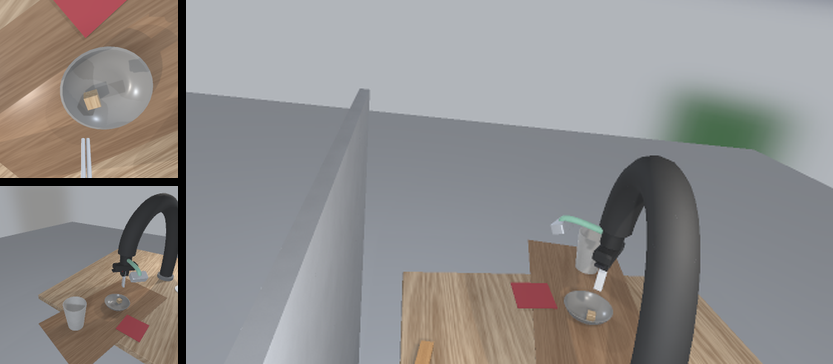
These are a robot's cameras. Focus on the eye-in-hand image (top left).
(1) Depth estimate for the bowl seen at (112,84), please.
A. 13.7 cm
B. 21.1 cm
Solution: B.
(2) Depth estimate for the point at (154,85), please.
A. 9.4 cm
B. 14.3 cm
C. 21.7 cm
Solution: C.
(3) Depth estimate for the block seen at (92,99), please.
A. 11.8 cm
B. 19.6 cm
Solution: B.
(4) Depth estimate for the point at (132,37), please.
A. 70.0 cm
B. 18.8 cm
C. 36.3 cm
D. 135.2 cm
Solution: B.
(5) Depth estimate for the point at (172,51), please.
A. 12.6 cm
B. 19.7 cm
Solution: B.
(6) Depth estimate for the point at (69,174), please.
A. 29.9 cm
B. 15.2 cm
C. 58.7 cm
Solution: A.
